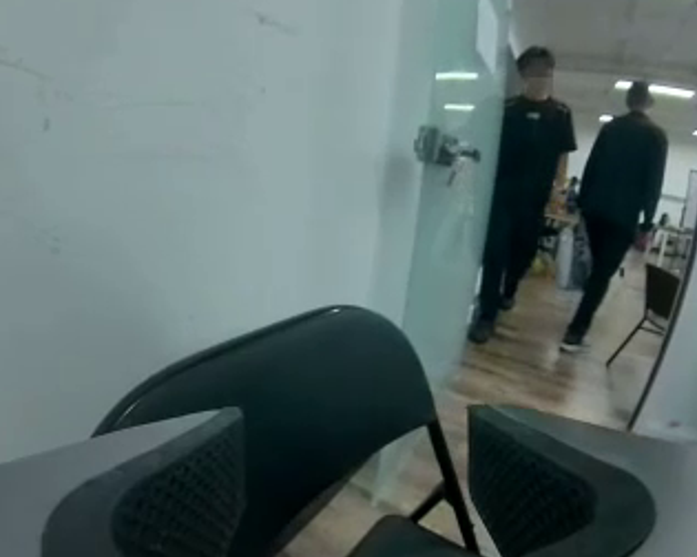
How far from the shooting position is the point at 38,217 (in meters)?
0.247

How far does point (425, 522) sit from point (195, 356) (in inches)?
39.56

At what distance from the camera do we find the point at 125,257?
33.3cm

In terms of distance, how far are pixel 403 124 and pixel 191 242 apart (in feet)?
1.960

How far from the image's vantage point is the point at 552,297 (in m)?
3.025

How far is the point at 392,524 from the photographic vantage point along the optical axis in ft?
1.743

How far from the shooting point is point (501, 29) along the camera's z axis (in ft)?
3.507

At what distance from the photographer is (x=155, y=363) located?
1.286ft

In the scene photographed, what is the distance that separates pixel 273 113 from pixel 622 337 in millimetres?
2924

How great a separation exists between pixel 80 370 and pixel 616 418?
1998 mm

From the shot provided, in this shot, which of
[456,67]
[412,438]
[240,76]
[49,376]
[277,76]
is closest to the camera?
[49,376]

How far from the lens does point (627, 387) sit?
1.576m

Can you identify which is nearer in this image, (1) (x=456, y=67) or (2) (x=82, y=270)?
(2) (x=82, y=270)

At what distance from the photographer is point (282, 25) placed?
1.317 ft

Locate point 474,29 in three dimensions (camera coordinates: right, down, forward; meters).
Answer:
(0.402, -0.782, 0.856)

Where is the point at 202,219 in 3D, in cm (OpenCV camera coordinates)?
(-18.8, -7.4, 40.6)

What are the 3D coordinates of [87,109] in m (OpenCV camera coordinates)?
(-0.255, -0.160, 0.252)

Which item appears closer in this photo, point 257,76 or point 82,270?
point 82,270

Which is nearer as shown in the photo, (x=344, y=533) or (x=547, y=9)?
(x=344, y=533)

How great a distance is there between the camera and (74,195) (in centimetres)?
27.0

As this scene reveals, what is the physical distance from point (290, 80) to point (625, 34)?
457.8 cm

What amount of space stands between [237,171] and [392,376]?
340 mm

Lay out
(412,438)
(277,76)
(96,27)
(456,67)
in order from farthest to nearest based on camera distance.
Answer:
1. (412,438)
2. (456,67)
3. (277,76)
4. (96,27)
